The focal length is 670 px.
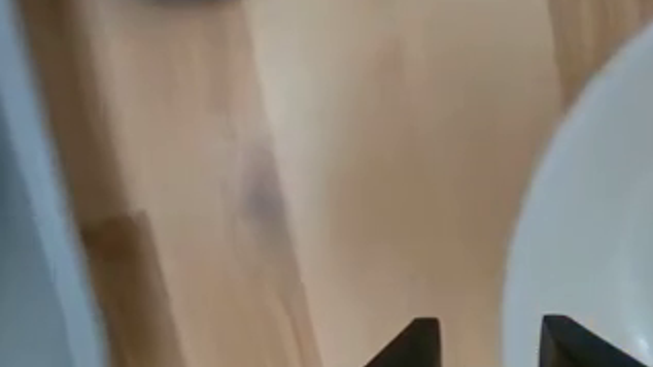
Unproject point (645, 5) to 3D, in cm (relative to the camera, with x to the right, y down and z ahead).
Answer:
(9.3, -5.2, 18.6)

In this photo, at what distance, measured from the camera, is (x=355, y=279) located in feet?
0.69

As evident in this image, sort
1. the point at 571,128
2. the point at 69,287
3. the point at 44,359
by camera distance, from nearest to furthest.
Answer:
the point at 571,128 → the point at 69,287 → the point at 44,359

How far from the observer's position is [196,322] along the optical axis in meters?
0.22

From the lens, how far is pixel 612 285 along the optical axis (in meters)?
0.19

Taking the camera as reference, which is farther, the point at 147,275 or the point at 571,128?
the point at 147,275

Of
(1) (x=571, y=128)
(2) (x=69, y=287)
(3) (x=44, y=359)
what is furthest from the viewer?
(3) (x=44, y=359)

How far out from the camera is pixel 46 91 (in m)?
0.22

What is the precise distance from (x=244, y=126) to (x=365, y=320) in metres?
0.07

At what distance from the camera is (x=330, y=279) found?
8.34 inches

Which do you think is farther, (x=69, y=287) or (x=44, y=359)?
(x=44, y=359)

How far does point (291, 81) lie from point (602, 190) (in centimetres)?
9.9

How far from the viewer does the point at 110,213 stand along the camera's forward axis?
0.730ft

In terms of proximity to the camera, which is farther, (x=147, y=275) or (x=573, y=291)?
(x=147, y=275)

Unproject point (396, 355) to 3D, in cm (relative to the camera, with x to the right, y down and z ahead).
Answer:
(0.9, 2.3, 8.7)

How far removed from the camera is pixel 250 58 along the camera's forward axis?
0.687 ft

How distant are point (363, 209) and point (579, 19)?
86mm

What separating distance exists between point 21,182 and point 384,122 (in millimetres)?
113

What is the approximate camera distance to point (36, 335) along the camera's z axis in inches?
8.98

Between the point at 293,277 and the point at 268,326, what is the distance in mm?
18

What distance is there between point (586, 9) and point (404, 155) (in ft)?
0.23

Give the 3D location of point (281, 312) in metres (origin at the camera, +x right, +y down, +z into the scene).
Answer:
(-0.014, 0.041, 0.216)

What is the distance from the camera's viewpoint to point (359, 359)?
0.699ft
